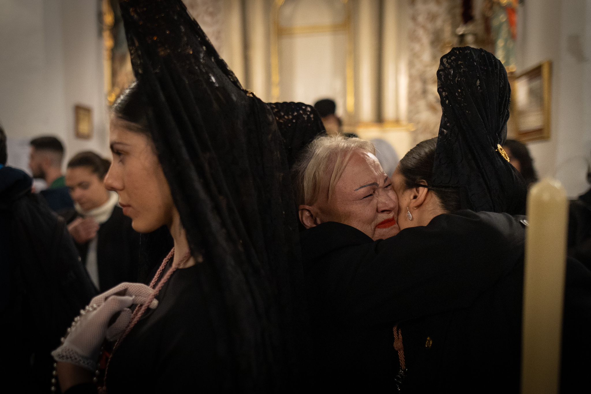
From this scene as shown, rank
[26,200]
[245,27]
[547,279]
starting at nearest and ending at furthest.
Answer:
[547,279] < [26,200] < [245,27]

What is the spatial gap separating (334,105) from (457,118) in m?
2.79

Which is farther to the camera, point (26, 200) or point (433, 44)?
point (433, 44)

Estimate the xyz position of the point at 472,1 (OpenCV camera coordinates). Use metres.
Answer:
(2.34, -2.58, 6.38)

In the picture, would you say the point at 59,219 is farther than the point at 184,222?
Yes

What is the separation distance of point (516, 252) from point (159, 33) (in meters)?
1.01

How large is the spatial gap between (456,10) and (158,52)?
278 inches

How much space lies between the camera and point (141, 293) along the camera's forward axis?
1210 millimetres

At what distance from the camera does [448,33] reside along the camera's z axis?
281 inches

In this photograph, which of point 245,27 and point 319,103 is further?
point 245,27

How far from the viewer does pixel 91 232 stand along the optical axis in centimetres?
340

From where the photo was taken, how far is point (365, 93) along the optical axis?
25.6ft

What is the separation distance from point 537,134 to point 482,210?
2952 mm

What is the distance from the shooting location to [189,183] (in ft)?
3.50

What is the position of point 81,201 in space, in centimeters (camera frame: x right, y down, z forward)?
(-159, 4, 359)

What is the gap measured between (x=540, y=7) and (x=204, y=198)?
4.04 meters

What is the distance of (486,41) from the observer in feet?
19.2

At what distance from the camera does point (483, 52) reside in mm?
1481

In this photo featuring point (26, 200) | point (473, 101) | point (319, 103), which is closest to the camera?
point (473, 101)

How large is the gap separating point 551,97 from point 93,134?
5906mm

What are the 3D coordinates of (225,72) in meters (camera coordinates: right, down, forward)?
(-0.18, -0.32, 1.24)

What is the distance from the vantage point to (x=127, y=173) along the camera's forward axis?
115cm

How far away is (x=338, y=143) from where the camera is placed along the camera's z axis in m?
1.68
